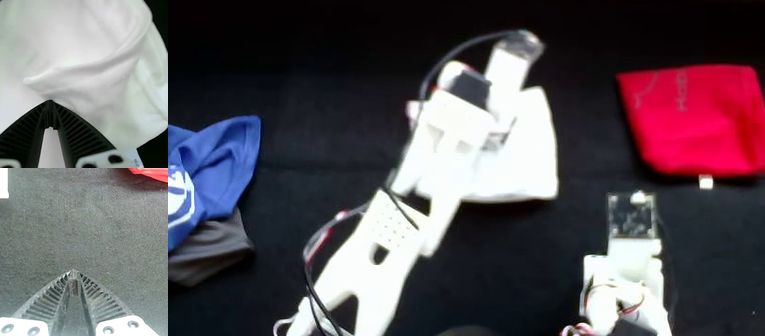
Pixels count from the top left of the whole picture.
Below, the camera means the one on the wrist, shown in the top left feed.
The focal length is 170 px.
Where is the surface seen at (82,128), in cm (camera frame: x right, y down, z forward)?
(-0.1, 2.7, 10.7)

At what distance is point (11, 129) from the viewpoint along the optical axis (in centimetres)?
10.1

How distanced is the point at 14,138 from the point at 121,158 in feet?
0.187

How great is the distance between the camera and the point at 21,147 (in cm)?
9.0

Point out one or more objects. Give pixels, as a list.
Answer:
- white shirt (64, 42)

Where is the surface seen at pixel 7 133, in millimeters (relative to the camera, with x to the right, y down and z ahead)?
(-43, 28, 97)

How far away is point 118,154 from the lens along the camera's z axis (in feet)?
0.286

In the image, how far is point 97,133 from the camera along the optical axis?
0.342ft

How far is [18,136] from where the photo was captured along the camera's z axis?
3.77 inches

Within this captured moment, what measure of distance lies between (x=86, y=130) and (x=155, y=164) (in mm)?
88

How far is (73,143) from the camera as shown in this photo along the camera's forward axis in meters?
0.095

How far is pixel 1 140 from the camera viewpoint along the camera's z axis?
0.092m

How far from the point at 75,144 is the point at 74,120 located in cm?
1.8

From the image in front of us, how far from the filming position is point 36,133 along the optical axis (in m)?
0.102
